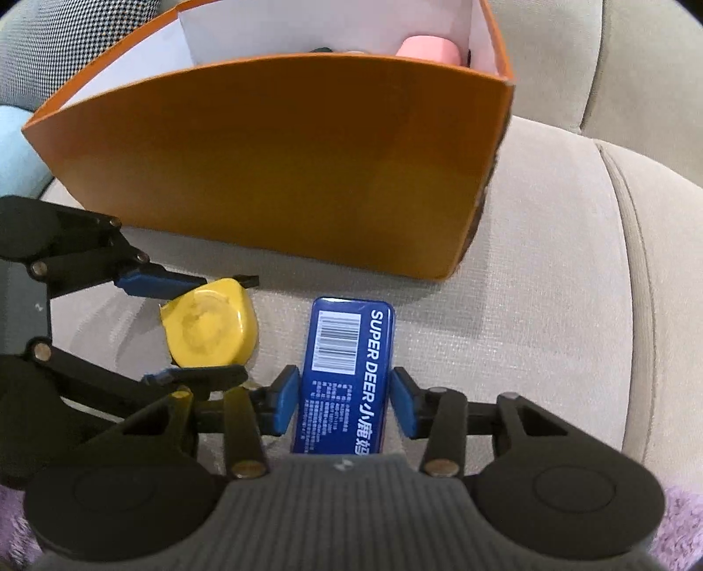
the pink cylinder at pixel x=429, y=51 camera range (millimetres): 186
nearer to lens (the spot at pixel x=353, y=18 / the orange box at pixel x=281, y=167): orange box at pixel x=281, y=167
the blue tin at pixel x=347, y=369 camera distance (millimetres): 124
